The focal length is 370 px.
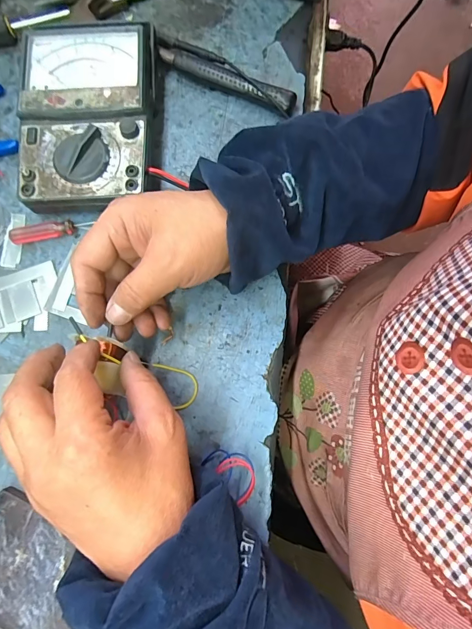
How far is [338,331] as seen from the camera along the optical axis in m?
0.34

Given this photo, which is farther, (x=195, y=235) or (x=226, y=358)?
(x=226, y=358)

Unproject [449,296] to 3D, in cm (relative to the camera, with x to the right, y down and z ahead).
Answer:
(10.3, -0.9, 17.7)

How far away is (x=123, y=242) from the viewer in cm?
24.8

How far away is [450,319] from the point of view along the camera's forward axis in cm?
17.2

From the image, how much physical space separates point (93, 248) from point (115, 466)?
0.453 ft

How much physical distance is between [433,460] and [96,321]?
0.22 meters

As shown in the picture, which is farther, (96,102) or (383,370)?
(96,102)

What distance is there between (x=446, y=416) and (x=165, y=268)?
177 millimetres

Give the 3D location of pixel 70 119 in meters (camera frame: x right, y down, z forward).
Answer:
(-0.145, -0.170, 0.320)

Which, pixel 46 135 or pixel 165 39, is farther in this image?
pixel 165 39

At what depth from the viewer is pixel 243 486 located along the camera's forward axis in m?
0.29

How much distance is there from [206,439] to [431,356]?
0.617 feet

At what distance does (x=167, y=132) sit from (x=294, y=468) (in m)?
0.35

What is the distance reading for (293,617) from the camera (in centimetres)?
21.6

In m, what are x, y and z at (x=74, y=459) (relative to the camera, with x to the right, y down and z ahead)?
(-0.081, 0.073, 0.184)

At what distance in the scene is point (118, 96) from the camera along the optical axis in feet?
1.04

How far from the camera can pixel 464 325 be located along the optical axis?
0.16 m

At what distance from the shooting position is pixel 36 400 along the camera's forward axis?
211 millimetres

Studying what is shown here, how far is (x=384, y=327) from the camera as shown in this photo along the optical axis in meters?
0.22

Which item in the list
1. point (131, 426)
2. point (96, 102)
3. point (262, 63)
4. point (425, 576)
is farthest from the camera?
point (262, 63)

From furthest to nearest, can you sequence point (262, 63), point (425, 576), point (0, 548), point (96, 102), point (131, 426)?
point (262, 63), point (96, 102), point (0, 548), point (131, 426), point (425, 576)

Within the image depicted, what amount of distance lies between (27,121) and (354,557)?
0.42m
